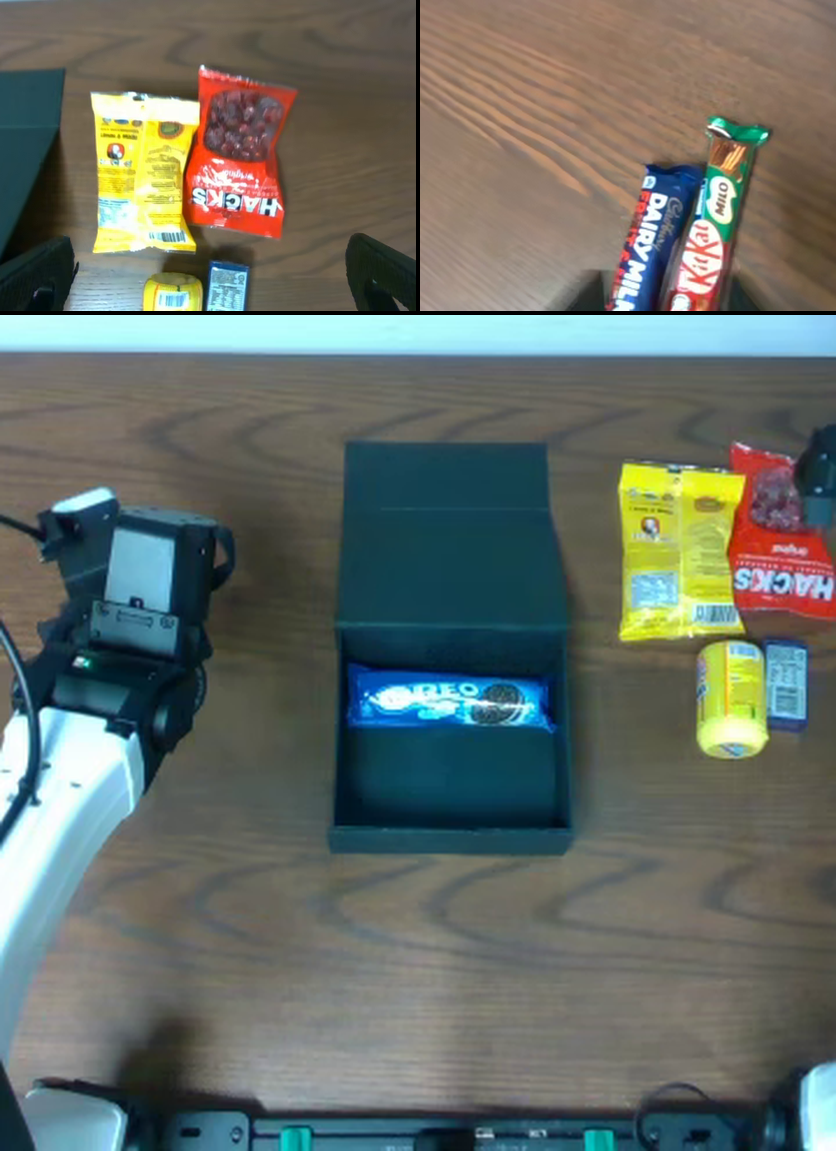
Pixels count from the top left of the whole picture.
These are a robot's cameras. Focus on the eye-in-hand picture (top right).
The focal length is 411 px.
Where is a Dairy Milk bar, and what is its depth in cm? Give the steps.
Position in the image: (643, 266)
Edge pixels: (620, 259), (664, 272)
Span in pixels = sqrt((664 - 620)**2 + (272 - 259)**2) = 46 px
Real span ~ 2.7 cm
Depth = focal length * real span / span in pixels = 411 * 2.7 / 46 = 24.1 cm
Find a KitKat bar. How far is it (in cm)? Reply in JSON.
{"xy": [711, 239], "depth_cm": 23.8}
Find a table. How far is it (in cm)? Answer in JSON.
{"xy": [445, 109], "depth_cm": 31.2}
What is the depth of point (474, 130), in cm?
30.3
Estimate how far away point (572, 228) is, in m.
0.269
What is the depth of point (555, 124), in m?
0.297
